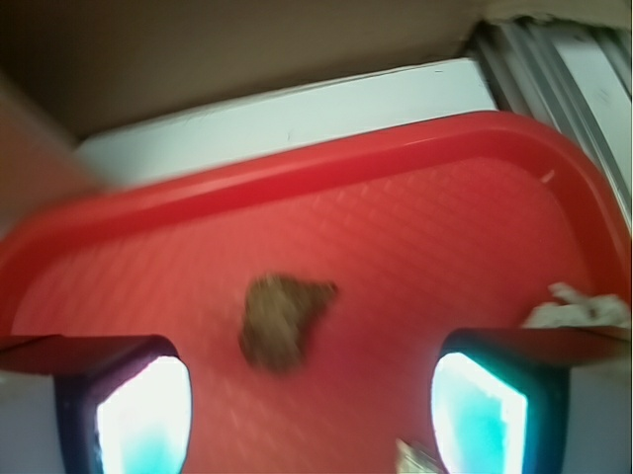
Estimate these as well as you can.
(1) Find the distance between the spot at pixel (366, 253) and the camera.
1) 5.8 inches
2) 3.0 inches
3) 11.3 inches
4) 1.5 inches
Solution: 1) 5.8 inches
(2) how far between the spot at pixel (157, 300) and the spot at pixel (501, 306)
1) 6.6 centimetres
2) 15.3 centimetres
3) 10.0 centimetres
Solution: 2) 15.3 centimetres
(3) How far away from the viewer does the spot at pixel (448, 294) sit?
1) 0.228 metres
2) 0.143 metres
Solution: 2) 0.143 metres
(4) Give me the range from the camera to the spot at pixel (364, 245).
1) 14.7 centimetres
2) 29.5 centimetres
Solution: 1) 14.7 centimetres
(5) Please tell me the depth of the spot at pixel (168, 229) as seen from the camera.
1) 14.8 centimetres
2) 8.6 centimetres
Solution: 1) 14.8 centimetres
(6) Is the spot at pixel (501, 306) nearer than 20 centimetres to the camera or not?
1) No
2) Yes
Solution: 2) Yes
